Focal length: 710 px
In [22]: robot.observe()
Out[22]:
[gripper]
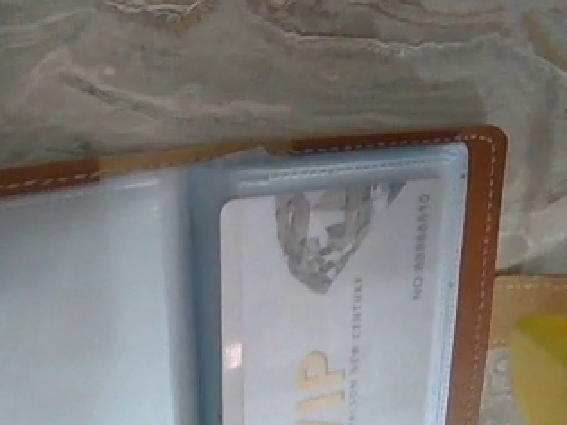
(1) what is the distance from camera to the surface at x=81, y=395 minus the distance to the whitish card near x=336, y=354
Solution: -2.7 centimeters, approximately.
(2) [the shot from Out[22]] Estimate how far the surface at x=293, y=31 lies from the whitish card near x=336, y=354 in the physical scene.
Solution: About 7.1 centimeters.
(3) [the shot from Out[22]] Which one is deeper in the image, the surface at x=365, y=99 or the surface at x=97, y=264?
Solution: My answer is the surface at x=365, y=99.
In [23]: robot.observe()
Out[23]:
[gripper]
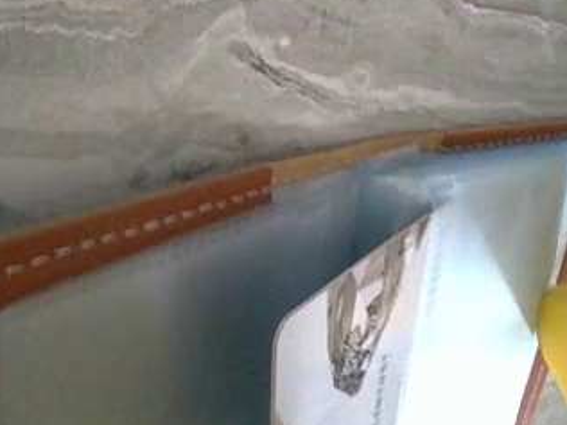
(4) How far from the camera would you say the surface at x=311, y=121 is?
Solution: Its depth is about 11.0 centimeters.
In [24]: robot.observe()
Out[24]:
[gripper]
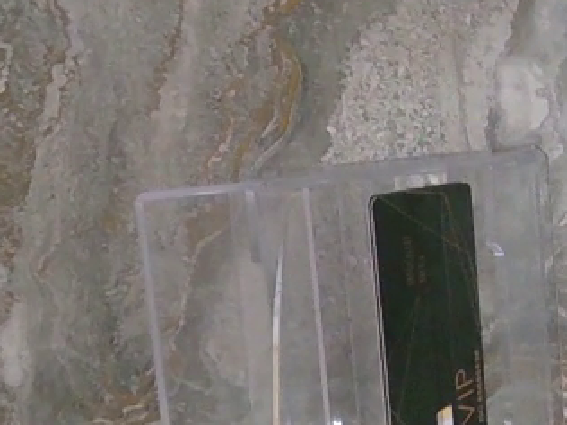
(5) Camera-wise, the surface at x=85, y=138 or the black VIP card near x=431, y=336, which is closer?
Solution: The black VIP card near x=431, y=336 is nearer the lens.
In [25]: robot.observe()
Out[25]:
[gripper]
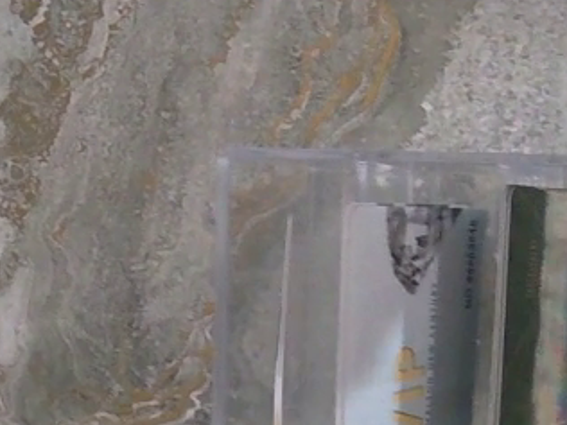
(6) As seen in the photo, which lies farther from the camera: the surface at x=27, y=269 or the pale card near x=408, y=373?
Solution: the surface at x=27, y=269
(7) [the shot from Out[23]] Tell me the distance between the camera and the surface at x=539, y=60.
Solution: The surface at x=539, y=60 sits about 13.9 centimeters away.
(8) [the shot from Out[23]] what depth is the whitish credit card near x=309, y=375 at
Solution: That's 9.3 centimeters.
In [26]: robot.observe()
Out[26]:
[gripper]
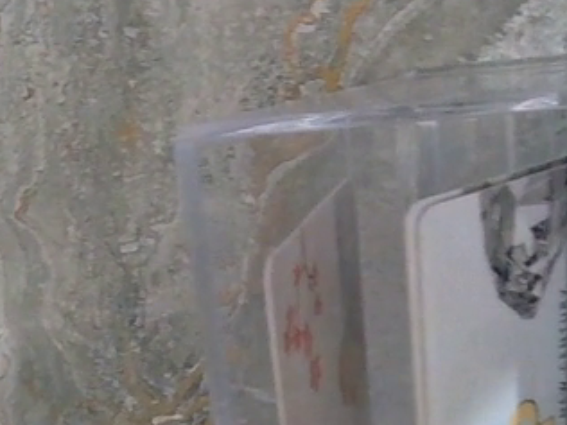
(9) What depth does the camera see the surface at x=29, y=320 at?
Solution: I'd estimate 19.7 centimeters.
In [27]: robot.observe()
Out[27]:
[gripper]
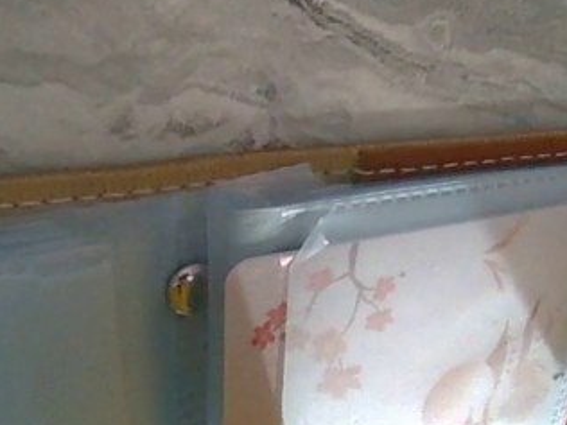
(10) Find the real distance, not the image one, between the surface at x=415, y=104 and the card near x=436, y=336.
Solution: roughly 3.1 centimeters
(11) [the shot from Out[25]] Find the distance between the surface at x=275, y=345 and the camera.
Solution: Somewhere near 23.4 centimeters.
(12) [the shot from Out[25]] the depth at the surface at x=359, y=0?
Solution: Around 22.6 centimeters.
